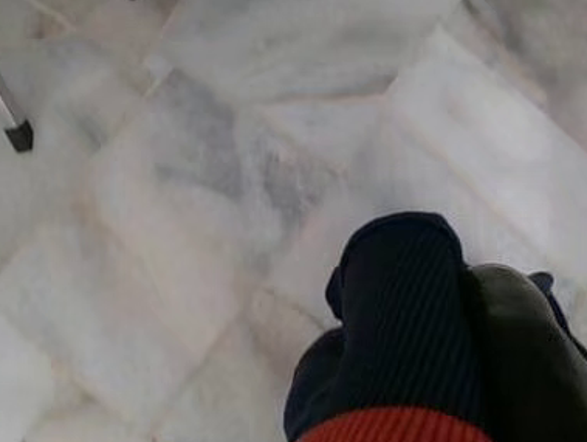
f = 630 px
Prompt: What distance is the spot at pixel 133,262 from the camera at? Report lengths in millimeters. Just the number.
Response: 725

Prompt: How far is the spot at pixel 20,205 from me, looking through this camera? Report lengths in millimeters. Just the number.
Response: 778

Prompt: 400 mm — is the spot at pixel 181,317 closer than that to the camera?
Response: no

Prompt: What distance is the spot at pixel 459,16 from the camera at? Report lengths in millimeters. Just the number.
Response: 724

